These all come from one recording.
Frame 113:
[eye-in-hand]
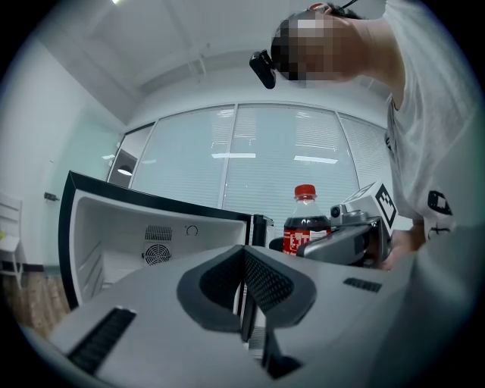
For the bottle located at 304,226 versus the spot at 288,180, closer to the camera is the bottle located at 304,226.
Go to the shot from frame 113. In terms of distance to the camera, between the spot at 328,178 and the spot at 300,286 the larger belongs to the spot at 328,178.
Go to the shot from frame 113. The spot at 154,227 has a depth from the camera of 0.30 m.
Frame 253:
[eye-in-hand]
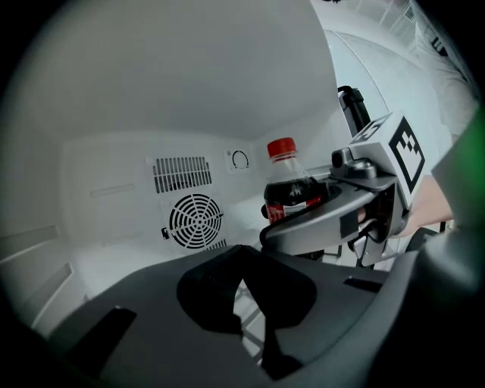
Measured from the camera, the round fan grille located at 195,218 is 0.16 m away.
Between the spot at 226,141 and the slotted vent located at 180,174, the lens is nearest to the slotted vent located at 180,174.
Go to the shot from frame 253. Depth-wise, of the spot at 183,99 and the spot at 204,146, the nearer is the spot at 183,99.
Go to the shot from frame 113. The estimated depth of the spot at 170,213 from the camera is 0.18 m.
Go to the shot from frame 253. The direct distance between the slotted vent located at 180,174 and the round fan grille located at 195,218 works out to 0.07 m.
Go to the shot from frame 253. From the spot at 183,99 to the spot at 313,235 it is 0.17 m.
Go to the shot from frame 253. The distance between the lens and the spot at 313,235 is 0.07 m.
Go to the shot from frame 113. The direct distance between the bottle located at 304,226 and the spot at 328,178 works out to 0.85 m.
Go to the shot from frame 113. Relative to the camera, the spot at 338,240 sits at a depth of 0.08 m.
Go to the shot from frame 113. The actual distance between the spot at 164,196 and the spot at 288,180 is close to 1.01 m.
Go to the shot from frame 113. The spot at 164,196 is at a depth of 0.88 m.
